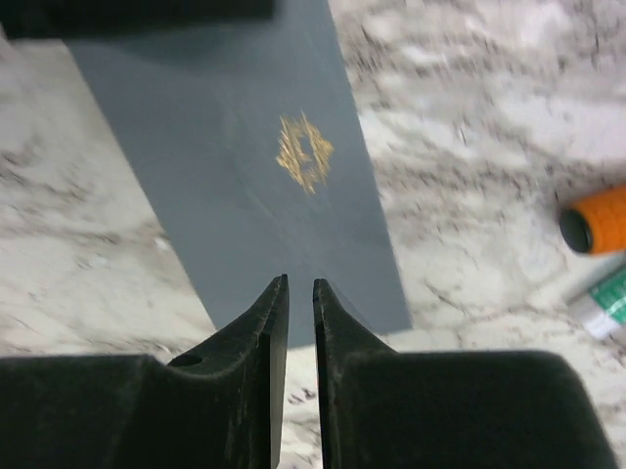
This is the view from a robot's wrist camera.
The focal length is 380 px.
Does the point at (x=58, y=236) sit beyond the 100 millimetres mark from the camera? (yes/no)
yes
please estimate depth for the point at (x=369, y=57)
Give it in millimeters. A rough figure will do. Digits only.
156
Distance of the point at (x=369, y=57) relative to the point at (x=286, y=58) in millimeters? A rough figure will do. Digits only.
34
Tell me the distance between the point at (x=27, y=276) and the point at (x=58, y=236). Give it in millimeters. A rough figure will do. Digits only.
40
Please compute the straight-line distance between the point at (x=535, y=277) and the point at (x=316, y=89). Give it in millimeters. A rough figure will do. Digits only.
144
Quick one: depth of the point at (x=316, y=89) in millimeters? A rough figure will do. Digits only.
163
